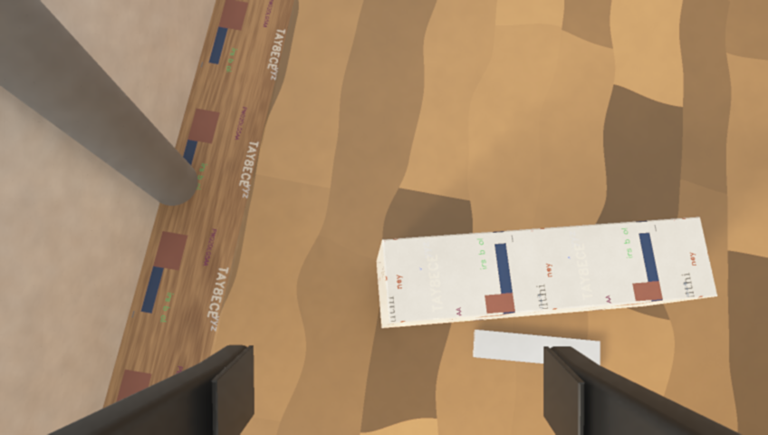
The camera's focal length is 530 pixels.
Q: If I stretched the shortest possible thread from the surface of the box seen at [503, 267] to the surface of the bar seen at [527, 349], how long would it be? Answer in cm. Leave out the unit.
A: 0.7
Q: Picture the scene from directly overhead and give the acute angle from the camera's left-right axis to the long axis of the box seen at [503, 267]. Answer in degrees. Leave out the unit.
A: 5
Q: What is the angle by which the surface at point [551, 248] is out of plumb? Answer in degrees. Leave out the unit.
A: 90
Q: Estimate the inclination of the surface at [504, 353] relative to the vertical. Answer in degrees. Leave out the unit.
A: 90
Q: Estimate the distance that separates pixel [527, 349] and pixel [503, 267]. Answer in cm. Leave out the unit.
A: 9.9
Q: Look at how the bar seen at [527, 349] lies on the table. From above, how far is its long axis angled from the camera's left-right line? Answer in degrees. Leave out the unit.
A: 5
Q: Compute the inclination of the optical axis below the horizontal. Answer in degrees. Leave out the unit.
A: 76
